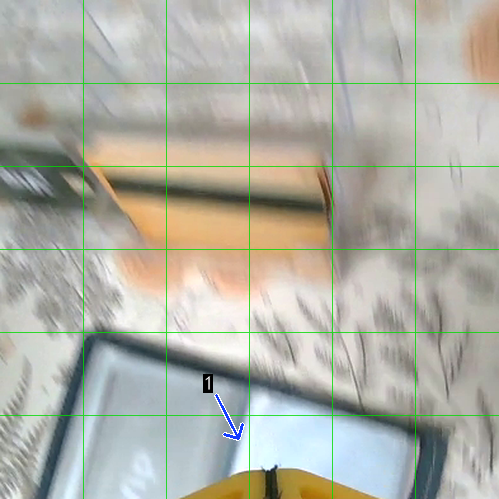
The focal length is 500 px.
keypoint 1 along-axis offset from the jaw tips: 81 mm
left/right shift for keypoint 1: left: 11 mm
